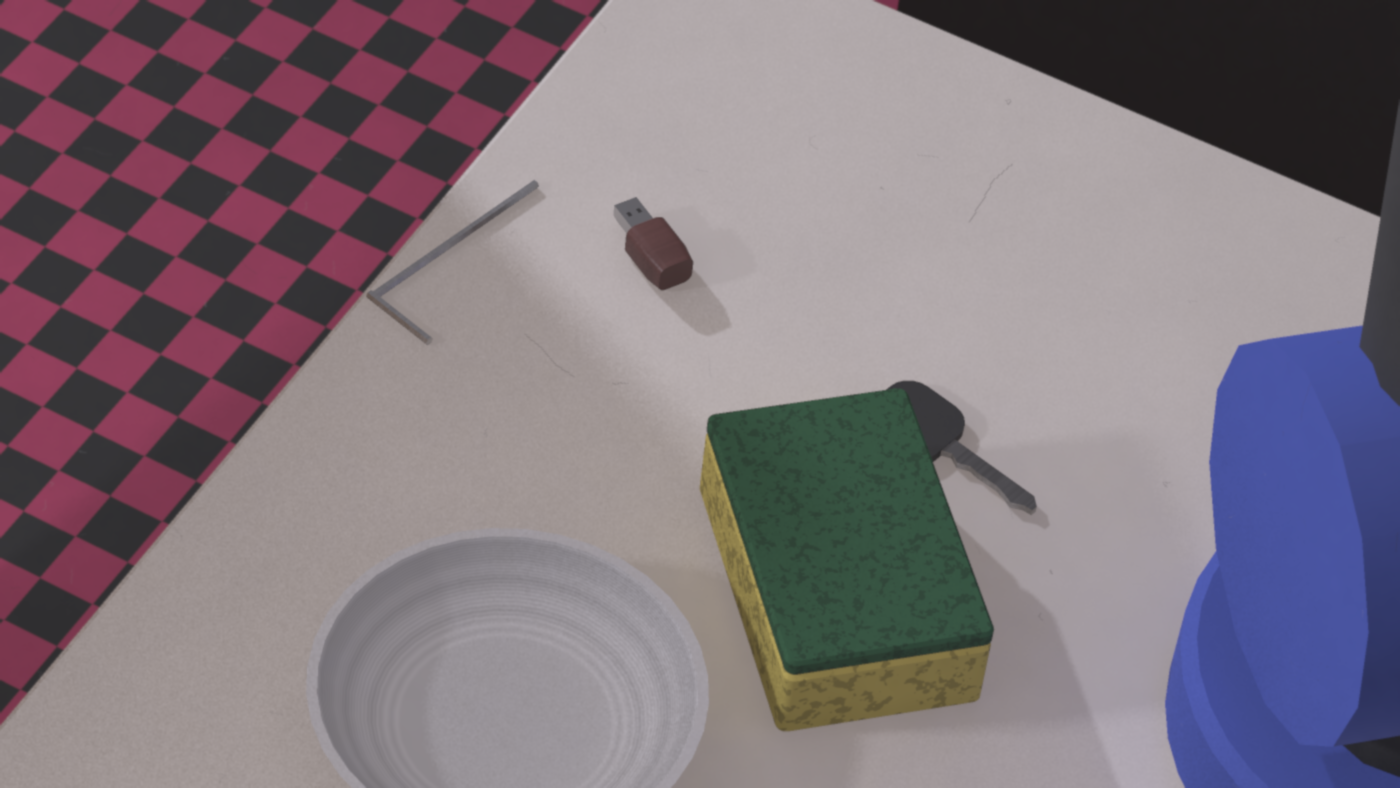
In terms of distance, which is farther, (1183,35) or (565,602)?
(1183,35)

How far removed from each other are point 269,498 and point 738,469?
0.139 metres

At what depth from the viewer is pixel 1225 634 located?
1171 millimetres

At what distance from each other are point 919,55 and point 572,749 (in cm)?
30.7

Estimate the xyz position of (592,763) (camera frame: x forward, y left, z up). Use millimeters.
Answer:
(1163, 30, -102)

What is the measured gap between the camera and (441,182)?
2.243m

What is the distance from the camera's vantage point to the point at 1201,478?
49.38 inches

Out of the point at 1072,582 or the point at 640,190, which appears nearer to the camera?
the point at 1072,582

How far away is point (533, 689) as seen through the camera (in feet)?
3.866

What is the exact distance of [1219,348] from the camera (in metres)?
1.289

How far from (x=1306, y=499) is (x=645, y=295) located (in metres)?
0.272

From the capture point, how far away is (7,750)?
3.792ft

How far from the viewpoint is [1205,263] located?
4.307 ft

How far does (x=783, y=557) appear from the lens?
1.179 m

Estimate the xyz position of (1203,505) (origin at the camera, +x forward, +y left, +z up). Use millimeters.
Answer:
(1247, -150, -33)

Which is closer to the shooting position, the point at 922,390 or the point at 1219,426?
the point at 1219,426

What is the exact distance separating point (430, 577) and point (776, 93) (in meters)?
0.240
